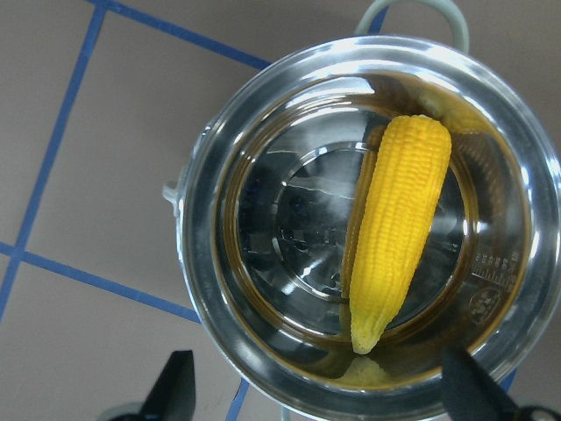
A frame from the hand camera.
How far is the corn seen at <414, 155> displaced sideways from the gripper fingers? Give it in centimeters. right: 7.9 cm
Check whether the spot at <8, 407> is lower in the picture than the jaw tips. yes
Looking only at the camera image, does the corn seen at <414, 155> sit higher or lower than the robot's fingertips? higher
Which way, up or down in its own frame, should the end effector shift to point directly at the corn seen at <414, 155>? up
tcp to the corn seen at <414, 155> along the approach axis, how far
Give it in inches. about 5.2 in
